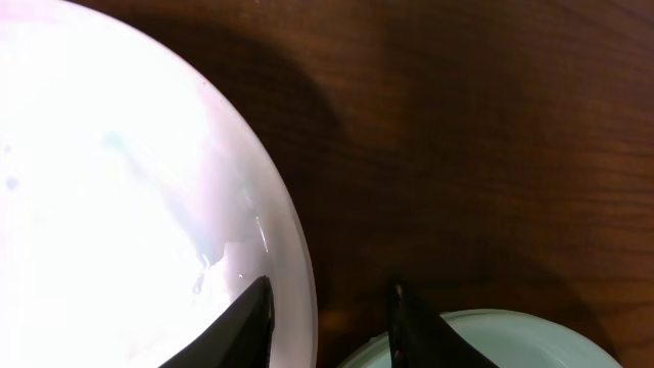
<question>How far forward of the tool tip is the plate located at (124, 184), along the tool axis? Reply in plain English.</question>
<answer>Depth-wise, along the approach, the plate located at (124, 184) lies in front of the fingers by 3.9 cm.</answer>
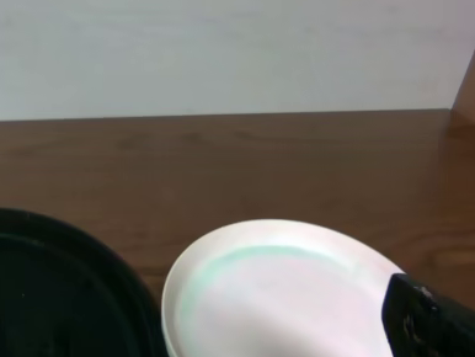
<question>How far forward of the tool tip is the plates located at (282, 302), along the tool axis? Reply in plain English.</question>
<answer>Depth-wise, along the approach, the plates located at (282, 302) lies in front of the fingers by 16.7 cm.</answer>
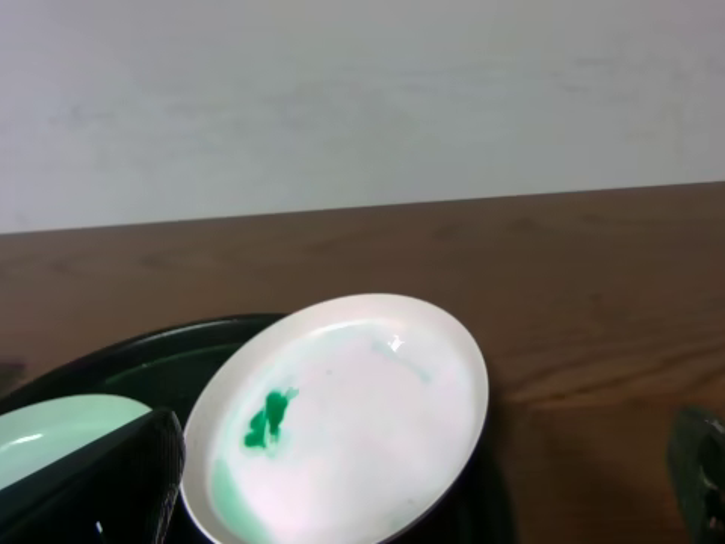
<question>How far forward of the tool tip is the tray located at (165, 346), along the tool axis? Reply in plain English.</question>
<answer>Depth-wise, along the approach, the tray located at (165, 346) lies in front of the fingers by 25.0 cm.</answer>
